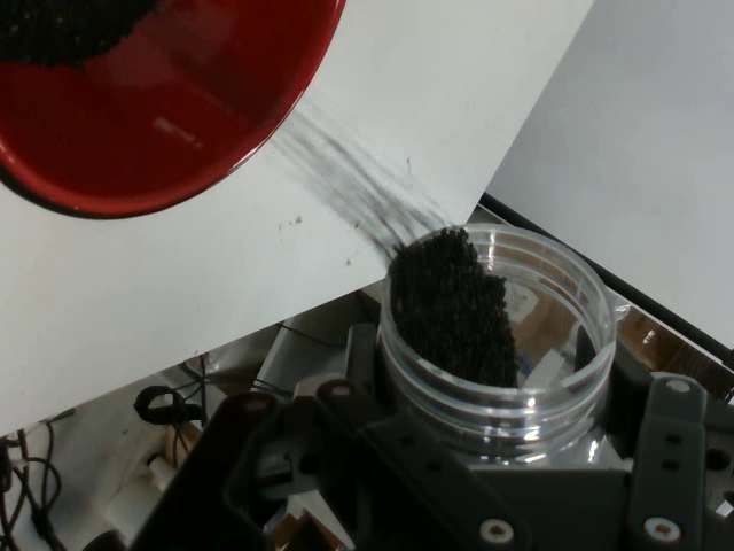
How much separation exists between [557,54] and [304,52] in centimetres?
54.9

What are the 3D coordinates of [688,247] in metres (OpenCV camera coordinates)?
(0.513, -0.044, 1.121)

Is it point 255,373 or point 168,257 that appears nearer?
point 168,257

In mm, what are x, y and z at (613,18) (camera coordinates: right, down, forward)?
(386, -404, 1104)

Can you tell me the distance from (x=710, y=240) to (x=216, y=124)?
1018mm

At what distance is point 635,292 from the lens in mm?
920

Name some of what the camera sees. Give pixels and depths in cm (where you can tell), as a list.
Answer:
- red bowl [149,125]: 26.8 cm
- jar [506,343]

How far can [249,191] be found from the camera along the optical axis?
41.6 centimetres

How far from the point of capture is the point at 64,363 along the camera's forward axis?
0.371 m

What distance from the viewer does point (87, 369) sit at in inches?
15.41

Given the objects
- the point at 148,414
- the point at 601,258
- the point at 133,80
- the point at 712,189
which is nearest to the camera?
the point at 133,80

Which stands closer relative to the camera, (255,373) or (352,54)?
(352,54)

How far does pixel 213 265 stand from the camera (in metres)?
0.433

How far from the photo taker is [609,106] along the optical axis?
1135 mm

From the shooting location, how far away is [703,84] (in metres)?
1.059

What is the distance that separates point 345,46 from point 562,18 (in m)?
0.370

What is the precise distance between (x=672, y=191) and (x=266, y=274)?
0.841 metres

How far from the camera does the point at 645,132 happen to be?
1116 mm
